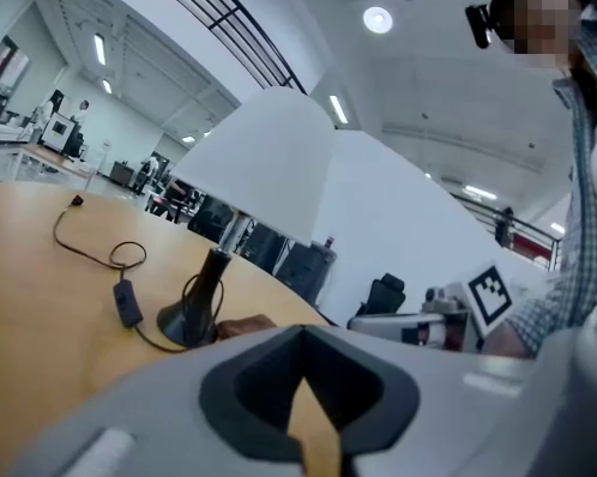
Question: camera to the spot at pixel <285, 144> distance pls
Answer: I'd estimate 18.3 cm.

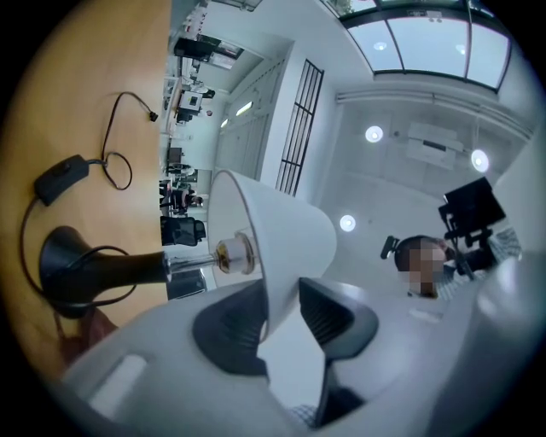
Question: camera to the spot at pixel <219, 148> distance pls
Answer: I'd estimate 532.4 cm.

